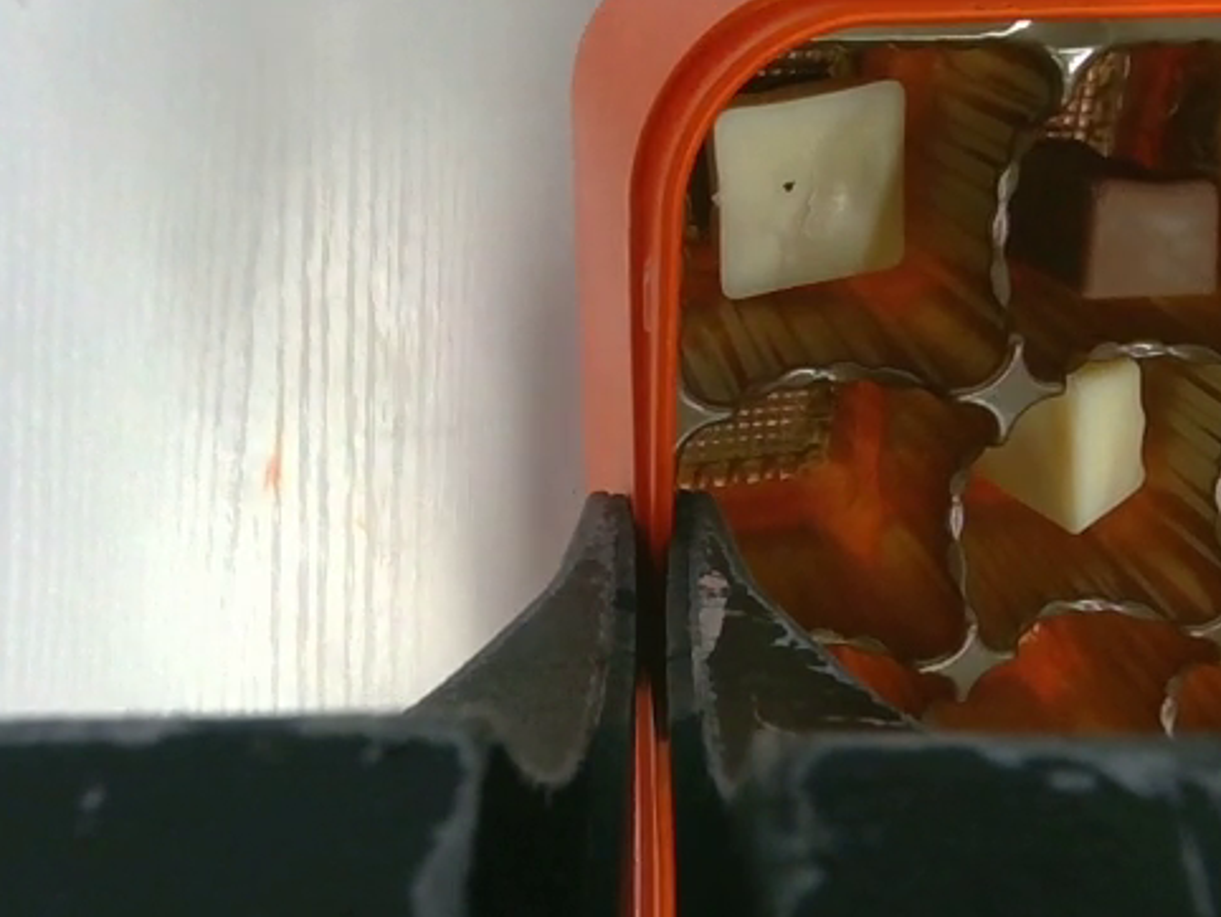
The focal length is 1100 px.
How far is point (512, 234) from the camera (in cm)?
22.6
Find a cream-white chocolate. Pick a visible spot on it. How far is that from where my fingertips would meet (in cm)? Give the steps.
Where the fingertips would meet: pixel (658, 512), depth ≈ 14.9 cm
Cream-white chocolate: pixel (809, 145), depth ≈ 15.7 cm
Ahead = object depth - fingertip depth = 15.7 - 14.9 = 0.8 cm
Right of the fingertips ≈ 2.1 cm
Down from the fingertips ≈ -5.1 cm
Distance = sqrt(ahead^2 + right^2 + down^2) = sqrt(0.8^2 + 2.1^2 + (-5.1)^2) = 5.6 cm
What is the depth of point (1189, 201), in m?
0.16
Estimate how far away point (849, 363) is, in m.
0.17
